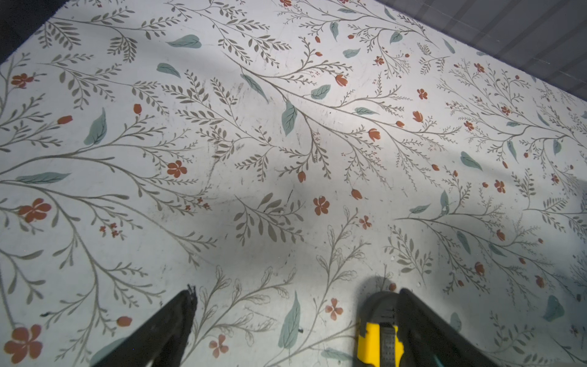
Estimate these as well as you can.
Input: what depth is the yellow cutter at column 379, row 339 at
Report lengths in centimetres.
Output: 15.1 centimetres.
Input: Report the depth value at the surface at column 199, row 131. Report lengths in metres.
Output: About 0.187 metres from the camera.
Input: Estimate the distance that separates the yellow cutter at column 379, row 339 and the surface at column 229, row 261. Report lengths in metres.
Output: Estimated: 0.123 metres.
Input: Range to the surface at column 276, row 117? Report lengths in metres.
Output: The surface at column 276, row 117 sits about 0.211 metres away.
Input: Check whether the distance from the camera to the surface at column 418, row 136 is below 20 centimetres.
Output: No
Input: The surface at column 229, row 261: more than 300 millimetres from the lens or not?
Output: No
